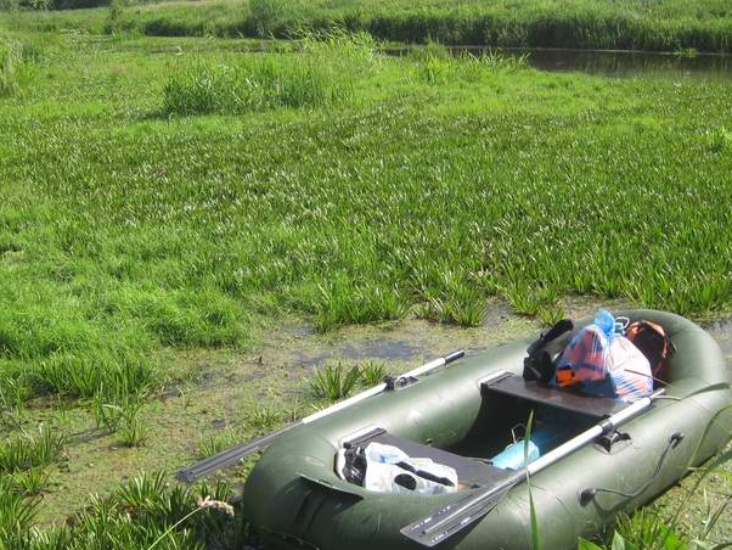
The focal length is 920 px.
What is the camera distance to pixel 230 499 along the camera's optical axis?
375 centimetres

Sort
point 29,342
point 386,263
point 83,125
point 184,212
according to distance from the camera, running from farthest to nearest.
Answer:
point 83,125 > point 184,212 > point 386,263 > point 29,342

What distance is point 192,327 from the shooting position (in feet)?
18.5

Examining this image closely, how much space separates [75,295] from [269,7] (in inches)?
1282

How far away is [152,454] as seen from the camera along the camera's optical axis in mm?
4333

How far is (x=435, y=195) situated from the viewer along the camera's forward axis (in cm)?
826

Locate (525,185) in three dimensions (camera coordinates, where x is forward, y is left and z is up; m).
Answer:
(8.41, -1.44, 0.81)

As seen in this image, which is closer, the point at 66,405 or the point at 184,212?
the point at 66,405

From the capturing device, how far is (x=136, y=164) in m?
9.93

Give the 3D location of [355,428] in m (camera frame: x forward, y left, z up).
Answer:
(3.73, 0.04, -0.62)

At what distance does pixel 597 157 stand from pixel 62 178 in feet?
17.8

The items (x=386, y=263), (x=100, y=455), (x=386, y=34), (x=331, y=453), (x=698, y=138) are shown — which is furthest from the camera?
(x=386, y=34)

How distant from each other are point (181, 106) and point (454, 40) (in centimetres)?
1835

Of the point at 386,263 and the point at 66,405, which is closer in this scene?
the point at 66,405

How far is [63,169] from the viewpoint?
31.6 ft

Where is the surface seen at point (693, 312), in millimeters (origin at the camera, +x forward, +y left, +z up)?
(5815, -2014, -227)

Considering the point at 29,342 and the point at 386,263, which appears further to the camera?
the point at 386,263

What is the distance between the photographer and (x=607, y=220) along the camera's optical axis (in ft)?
24.2

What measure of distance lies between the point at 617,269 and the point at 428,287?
1.29 m

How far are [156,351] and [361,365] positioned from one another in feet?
4.07

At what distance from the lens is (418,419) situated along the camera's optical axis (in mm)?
3943

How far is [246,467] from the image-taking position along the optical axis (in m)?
4.15

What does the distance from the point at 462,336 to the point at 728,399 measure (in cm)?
172
